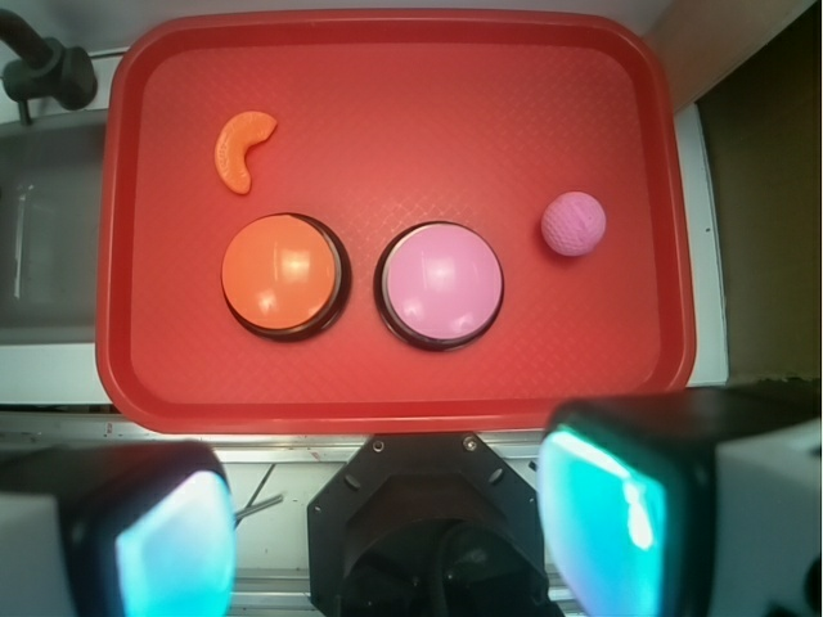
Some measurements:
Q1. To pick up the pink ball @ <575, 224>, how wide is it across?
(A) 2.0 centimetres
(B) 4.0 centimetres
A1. B

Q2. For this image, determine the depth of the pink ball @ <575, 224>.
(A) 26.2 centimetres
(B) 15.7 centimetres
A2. A

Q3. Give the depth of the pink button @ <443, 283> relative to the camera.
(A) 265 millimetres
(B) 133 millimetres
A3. A

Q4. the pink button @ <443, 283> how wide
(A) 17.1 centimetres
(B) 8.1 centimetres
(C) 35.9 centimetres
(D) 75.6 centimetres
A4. B

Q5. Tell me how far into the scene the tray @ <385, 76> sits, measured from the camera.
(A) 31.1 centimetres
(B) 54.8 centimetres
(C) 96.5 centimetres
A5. A

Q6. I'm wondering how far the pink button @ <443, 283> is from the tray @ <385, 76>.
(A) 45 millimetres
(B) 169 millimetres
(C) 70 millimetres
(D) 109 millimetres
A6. B

